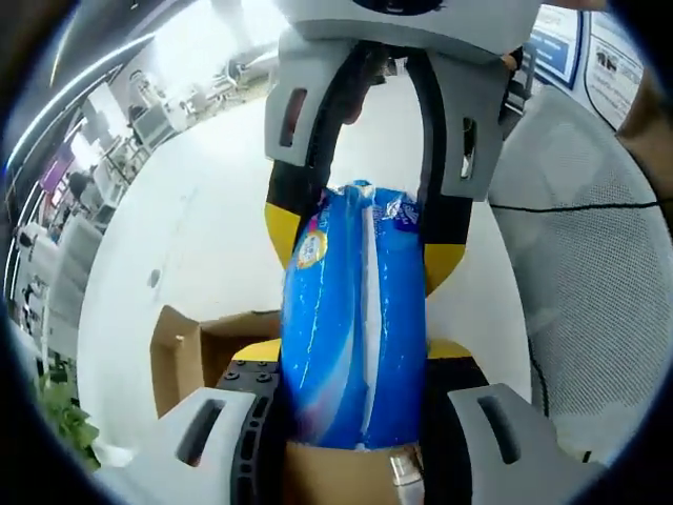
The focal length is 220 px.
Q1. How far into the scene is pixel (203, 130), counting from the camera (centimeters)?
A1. About 62.0 centimeters from the camera.

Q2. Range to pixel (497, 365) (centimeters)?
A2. 17.5 centimeters, roughly.

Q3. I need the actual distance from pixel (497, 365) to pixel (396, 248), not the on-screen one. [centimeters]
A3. 21.1 centimeters or so.

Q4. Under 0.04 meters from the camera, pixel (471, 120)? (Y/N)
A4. N

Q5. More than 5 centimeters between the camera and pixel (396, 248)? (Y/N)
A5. Y

